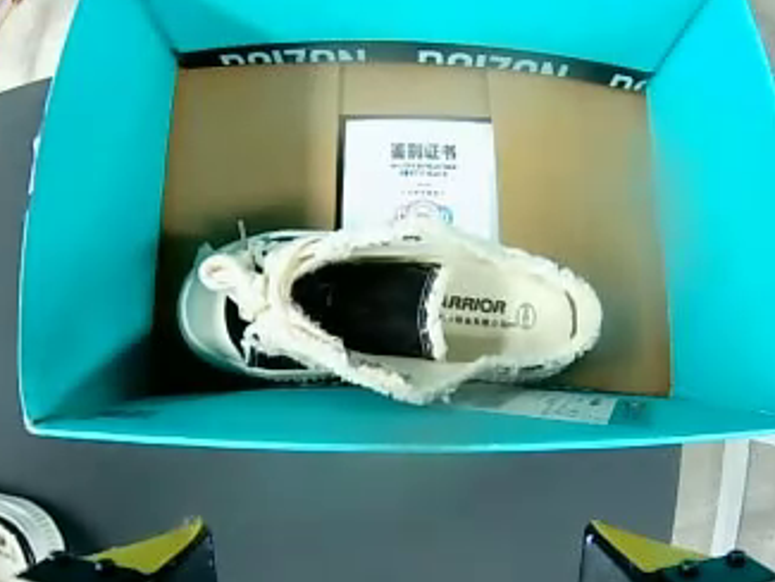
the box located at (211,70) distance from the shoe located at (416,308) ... 10.7 inches
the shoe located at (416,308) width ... 3.5 inches
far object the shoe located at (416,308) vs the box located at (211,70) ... the box
